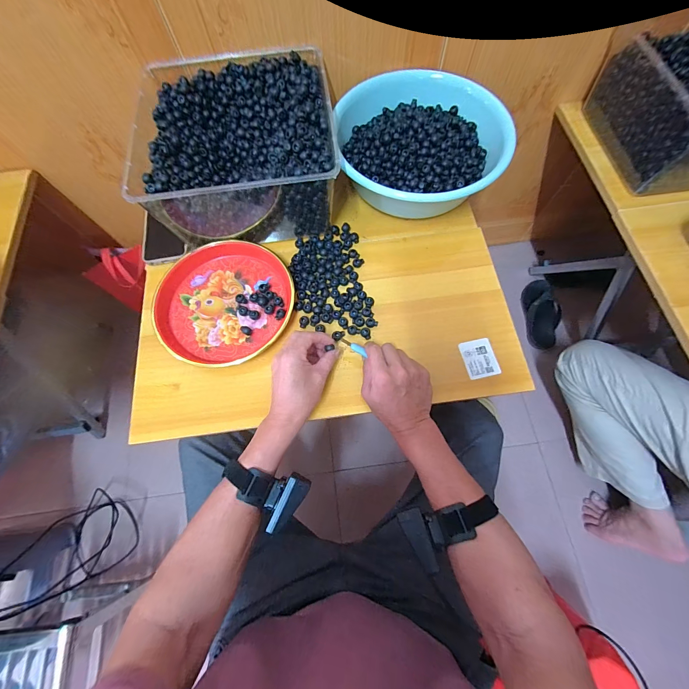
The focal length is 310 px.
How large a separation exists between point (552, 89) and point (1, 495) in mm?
1520

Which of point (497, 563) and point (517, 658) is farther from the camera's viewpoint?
point (497, 563)

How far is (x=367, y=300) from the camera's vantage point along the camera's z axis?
19.57 inches

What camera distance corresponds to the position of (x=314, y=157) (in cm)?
43.4

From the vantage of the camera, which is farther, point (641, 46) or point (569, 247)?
point (569, 247)

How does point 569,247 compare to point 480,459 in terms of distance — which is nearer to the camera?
point 480,459

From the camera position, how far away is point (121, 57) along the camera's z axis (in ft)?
1.52

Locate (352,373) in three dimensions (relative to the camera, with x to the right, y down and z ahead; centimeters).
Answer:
(1.2, 4.4, 46.9)

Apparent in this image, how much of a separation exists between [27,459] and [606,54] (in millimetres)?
1525

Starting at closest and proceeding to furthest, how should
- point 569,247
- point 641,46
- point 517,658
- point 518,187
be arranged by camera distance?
point 517,658, point 641,46, point 518,187, point 569,247

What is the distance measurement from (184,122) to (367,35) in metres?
0.32

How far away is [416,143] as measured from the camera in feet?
1.62

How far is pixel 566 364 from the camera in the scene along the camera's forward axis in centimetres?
71.5

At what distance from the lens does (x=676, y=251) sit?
49.1cm

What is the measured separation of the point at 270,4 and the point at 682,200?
71.0 cm

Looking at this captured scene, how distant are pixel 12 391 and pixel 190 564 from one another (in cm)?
82.6

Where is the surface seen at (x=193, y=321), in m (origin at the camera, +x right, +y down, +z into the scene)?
(-0.243, -0.036, 0.494)

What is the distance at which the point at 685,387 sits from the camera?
0.57 meters

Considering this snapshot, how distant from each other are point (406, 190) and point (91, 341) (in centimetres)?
94.9

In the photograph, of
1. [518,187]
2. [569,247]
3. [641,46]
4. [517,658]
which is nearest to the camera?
[517,658]

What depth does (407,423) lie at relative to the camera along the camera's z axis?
40.2 cm

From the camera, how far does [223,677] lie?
0.26 metres

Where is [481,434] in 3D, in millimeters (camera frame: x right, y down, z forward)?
(245, 162, 549)
